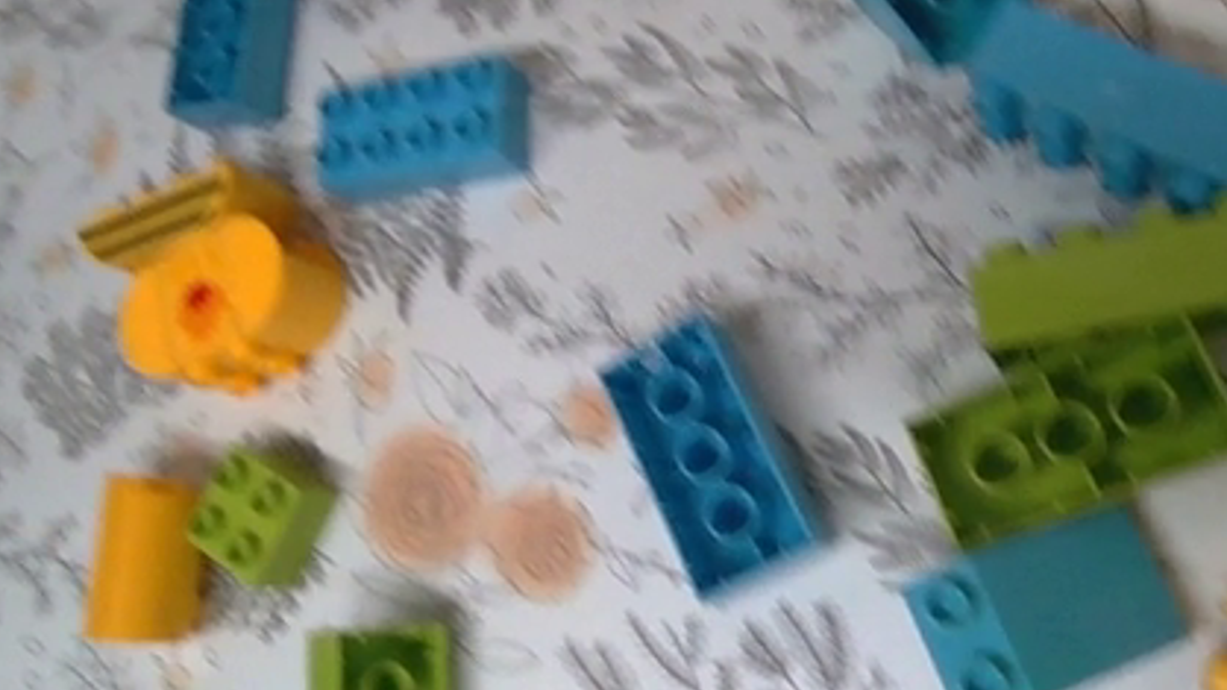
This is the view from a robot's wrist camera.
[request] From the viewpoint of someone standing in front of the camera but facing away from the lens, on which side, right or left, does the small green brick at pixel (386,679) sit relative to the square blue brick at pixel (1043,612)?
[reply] left
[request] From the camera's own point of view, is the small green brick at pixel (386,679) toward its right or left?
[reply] left
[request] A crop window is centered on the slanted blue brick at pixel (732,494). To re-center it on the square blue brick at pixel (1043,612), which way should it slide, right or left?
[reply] right
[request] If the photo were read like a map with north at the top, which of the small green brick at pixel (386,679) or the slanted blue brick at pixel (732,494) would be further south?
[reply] the small green brick
